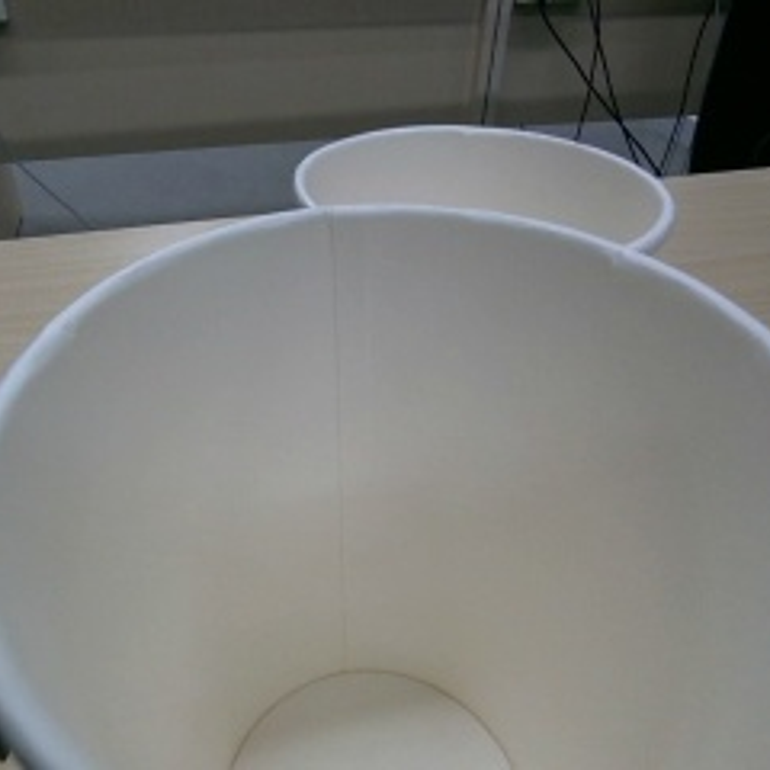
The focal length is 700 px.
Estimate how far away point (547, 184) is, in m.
0.192
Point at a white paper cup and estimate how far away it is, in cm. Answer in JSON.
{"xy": [527, 174], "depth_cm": 19.5}
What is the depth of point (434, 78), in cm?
155.9
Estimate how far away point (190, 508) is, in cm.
10.7
